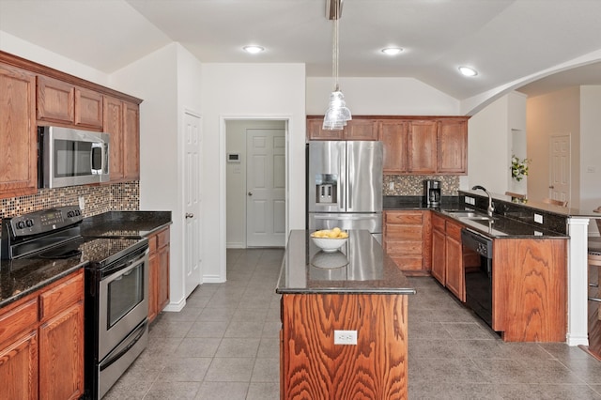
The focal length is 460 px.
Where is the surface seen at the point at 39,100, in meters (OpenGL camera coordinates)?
(-1.63, 0.63, -2.87)

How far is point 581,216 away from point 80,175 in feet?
12.5

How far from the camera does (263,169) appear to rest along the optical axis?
7797 mm

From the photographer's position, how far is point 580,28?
3.40m

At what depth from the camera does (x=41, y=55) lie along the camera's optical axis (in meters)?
3.42

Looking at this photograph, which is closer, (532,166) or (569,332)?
(569,332)

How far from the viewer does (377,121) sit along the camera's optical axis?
6012mm

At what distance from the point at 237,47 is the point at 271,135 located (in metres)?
3.08

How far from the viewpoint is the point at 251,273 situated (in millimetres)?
6043

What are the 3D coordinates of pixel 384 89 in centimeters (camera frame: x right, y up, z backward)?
(116, 152, -630)

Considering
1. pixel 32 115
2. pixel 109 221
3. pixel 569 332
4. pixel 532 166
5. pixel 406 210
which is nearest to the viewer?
pixel 32 115

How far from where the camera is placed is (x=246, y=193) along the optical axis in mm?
7824

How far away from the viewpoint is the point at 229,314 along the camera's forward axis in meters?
4.41

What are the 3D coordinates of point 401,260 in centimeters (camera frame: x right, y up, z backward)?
(129, -77, -585)

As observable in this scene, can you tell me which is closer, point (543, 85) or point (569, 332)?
point (569, 332)

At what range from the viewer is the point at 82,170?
3.34 meters

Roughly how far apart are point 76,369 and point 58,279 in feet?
1.92

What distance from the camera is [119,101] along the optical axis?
4.01 m

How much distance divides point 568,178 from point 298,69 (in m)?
5.76

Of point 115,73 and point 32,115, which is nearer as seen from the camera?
point 32,115

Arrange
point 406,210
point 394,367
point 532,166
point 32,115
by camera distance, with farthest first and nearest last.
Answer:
point 532,166 > point 406,210 > point 32,115 > point 394,367

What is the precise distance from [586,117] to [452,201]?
3.47m

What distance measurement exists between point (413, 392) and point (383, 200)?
12.2 feet
